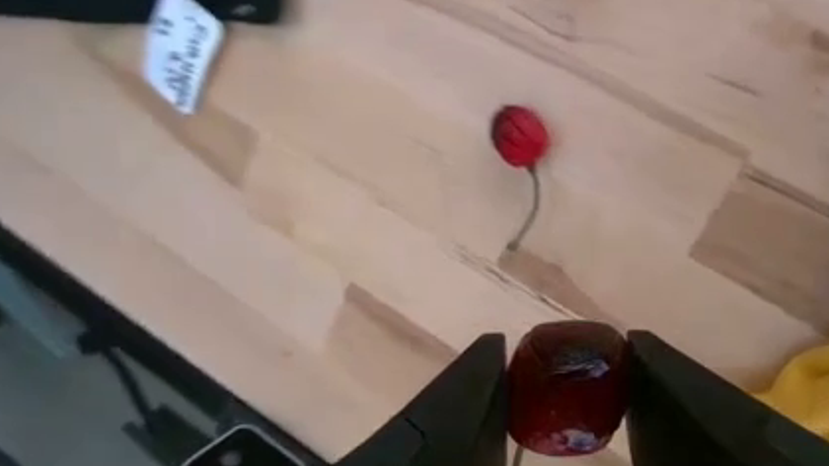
To get my fingers lined up with the cherry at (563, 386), which way and how far do I move sideways, in centimetres? Answer in JSON. Count left as positive. Answer: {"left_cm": 0.2}
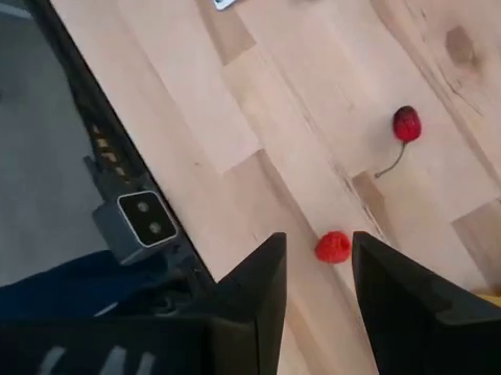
To get my fingers lined up with the red berry, which way and how far do I move sideways, in centimetres? Answer in JSON. Use signs: + is left. Answer: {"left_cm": -2.0}
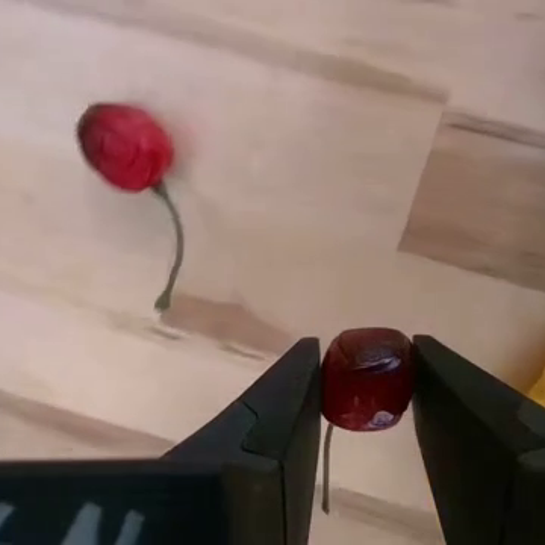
To get my fingers lined up with the small dark-red cherry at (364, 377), which way and how far do I move sideways, in centimetres? Answer in JSON. Positive means left. Answer: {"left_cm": 0.2}
